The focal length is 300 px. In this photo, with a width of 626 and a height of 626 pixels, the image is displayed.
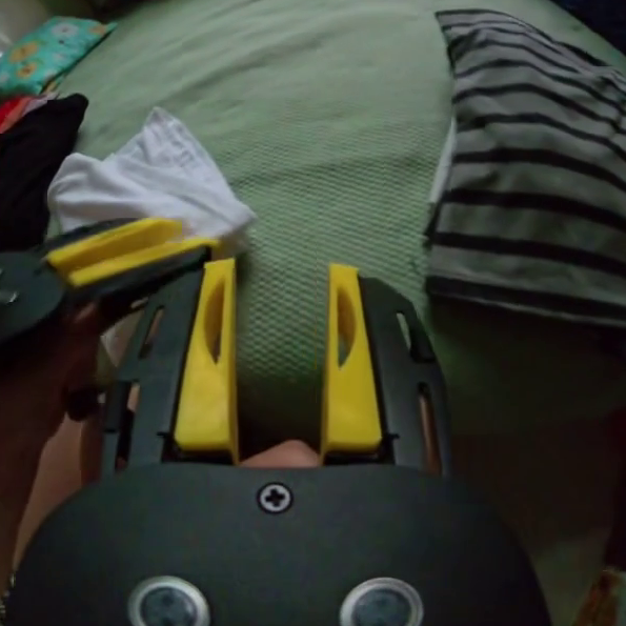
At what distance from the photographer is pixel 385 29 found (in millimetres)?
360

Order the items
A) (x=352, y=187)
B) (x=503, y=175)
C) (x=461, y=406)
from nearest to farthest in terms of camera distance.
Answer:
(x=503, y=175) → (x=461, y=406) → (x=352, y=187)

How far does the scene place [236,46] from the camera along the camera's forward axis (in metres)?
0.400

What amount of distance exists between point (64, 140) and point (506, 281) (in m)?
0.666

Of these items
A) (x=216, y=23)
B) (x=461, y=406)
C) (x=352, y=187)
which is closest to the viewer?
(x=461, y=406)

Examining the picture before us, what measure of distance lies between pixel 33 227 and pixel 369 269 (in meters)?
0.500

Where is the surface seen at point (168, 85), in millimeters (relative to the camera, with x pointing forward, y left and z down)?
(387, 259, -408)

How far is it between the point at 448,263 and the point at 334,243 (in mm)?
101

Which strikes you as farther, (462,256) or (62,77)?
(62,77)

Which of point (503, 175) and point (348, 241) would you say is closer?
point (503, 175)

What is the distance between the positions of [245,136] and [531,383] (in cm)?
40.8

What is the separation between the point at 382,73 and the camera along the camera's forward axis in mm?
317

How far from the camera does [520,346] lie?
0.213 meters

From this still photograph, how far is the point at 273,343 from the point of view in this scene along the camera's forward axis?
0.248 meters

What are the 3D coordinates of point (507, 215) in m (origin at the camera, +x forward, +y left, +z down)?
(0.186, -0.148, -0.068)

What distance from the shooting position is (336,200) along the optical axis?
0.891 ft

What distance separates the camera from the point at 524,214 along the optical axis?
0.179 metres

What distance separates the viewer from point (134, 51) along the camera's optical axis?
19.79 inches

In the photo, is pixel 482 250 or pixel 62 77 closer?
pixel 482 250

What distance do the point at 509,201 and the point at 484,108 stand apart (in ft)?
0.289

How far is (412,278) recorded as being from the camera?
23.6 centimetres

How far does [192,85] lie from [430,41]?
41.9cm

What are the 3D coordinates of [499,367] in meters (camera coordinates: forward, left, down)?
(0.218, -0.155, 0.049)
